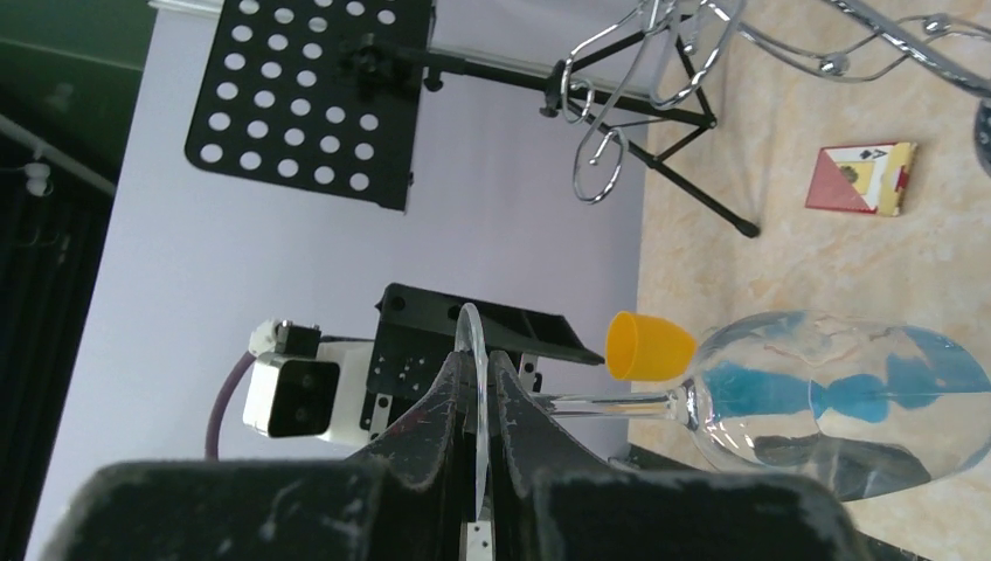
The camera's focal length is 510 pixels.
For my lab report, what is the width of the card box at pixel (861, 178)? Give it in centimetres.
6.6
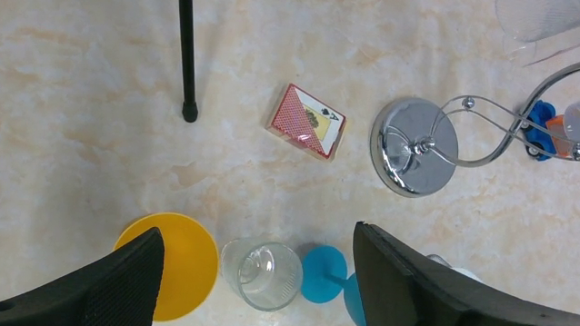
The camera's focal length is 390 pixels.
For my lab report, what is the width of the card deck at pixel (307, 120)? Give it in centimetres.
9.6
